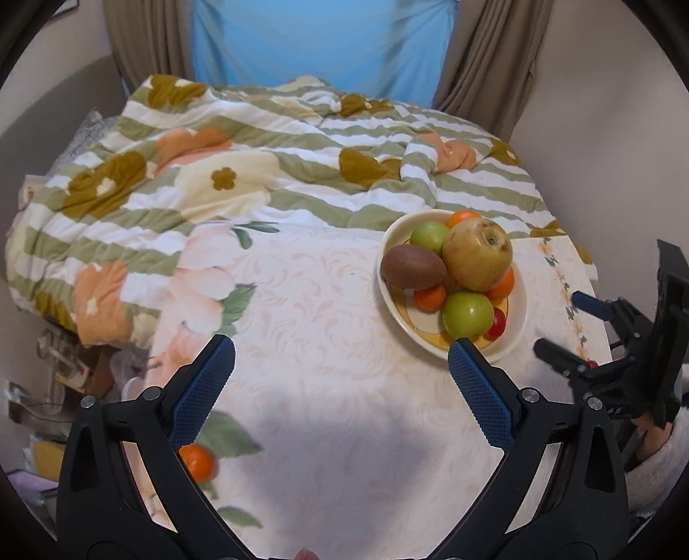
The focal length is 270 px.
Is the spot at pixel (x=392, y=56) at a shallower depth than the spot at pixel (x=361, y=362)?
No
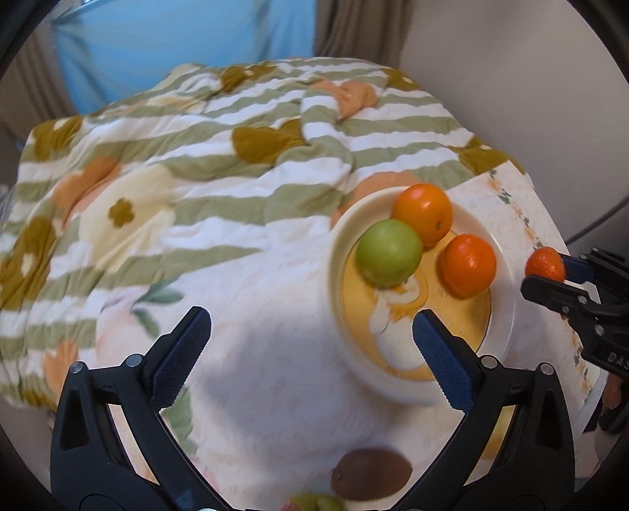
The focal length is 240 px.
Is the spot at pixel (x=295, y=59) at a shallower depth than the spot at pixel (x=118, y=300)?
No
